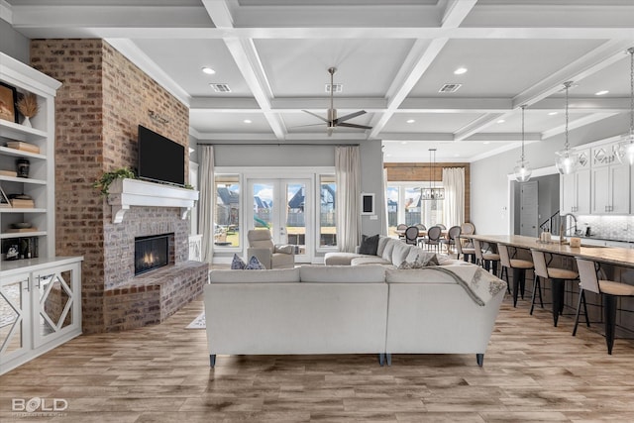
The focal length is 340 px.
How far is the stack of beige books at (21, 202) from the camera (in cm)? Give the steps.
Endpoints: (9, 201), (34, 201)
Actual span: about 24.1 cm
Span in the image = 34 - 9 = 25 px
Distance from the camera = focal length * actual span / span in the image = 340 * 24.1 / 25 = 327.8 cm
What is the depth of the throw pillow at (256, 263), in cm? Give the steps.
Endpoints: (245, 268), (266, 268)
Actual span: about 19.6 cm
Span in the image = 266 - 245 = 21 px
Distance from the camera = focal length * actual span / span in the image = 340 * 19.6 / 21 = 317.3 cm
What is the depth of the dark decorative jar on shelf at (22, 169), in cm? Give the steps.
Endpoints: (23, 158), (23, 177)
Actual span: about 19.6 cm
Span in the image = 177 - 158 = 19 px
Distance from the camera = focal length * actual span / span in the image = 340 * 19.6 / 19 = 350.7 cm
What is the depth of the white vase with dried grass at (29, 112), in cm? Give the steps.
Endpoints: (30, 92), (24, 125)
Actual span: about 33.3 cm
Span in the image = sqrt((30 - 24)^2 + (125 - 92)^2) = 34 px
Distance from the camera = focal length * actual span / span in the image = 340 * 33.3 / 34 = 333.0 cm
